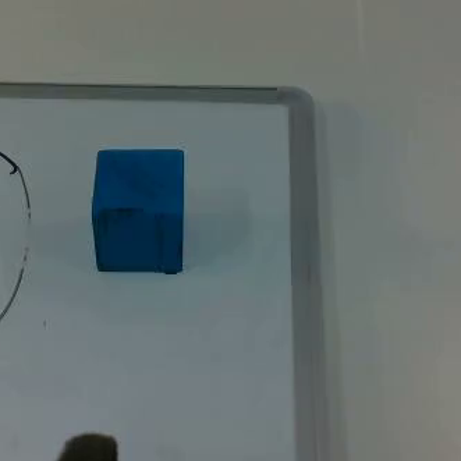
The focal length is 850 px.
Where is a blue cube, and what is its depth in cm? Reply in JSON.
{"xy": [138, 212], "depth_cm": 44.7}
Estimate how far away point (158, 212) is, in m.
0.45
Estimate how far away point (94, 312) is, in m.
0.47
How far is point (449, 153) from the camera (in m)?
0.55
